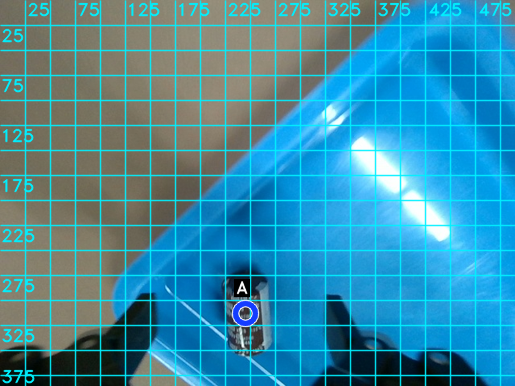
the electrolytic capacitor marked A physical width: 2.9 centimeters
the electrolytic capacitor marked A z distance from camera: 19.5 centimeters
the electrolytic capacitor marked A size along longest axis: 5.7 centimeters
